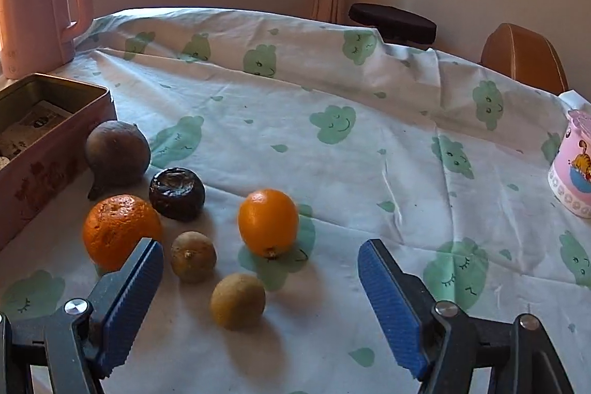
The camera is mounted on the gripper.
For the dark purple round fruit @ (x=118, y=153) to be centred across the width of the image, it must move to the right.
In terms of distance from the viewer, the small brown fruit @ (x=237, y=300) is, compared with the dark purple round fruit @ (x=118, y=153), closer.
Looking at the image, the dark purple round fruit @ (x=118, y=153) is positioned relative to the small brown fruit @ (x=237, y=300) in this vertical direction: up.
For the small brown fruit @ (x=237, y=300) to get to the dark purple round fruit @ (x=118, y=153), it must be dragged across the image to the left.
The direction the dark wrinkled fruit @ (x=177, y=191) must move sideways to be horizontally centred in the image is right.
